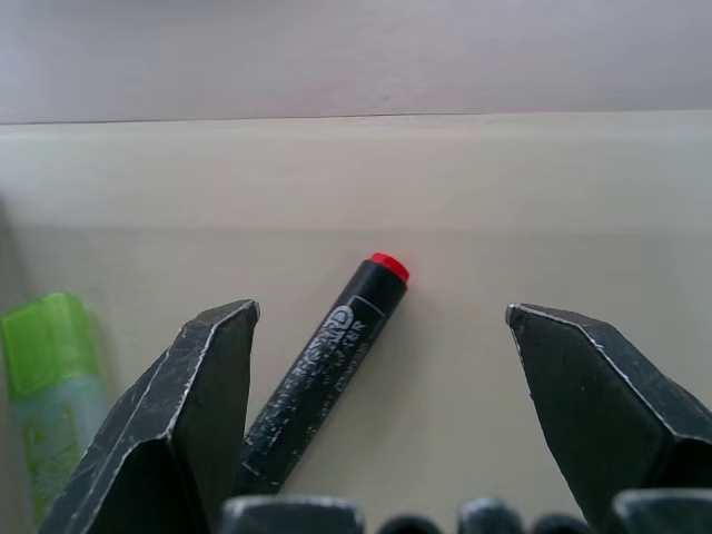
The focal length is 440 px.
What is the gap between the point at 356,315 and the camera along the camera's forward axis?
13.5cm

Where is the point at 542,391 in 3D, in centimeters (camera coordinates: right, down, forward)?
(3.7, 2.4, 8.6)

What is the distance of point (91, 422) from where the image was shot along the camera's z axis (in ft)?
0.45

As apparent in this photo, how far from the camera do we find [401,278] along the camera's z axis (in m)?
0.14

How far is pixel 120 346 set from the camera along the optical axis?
14.2cm

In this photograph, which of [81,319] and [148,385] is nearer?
[148,385]

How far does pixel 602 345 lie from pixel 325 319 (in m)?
0.08

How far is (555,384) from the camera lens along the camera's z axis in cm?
8.1

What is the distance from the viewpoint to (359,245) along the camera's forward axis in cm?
14.7

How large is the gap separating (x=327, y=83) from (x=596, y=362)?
0.14m

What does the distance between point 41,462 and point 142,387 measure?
10.0 centimetres

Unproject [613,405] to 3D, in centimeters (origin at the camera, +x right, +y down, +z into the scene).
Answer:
(4.0, 2.1, 6.6)

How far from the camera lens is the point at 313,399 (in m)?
0.13

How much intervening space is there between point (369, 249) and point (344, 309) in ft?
0.08

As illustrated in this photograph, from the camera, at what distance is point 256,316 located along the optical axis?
0.11m

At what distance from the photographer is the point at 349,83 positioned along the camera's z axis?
173 mm

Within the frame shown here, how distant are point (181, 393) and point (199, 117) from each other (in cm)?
13.8

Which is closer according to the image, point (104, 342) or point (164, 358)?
point (164, 358)

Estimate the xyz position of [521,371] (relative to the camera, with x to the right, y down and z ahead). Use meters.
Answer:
(0.049, 0.030, 0.126)

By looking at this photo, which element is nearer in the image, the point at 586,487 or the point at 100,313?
the point at 586,487

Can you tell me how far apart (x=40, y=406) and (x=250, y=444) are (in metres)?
0.07
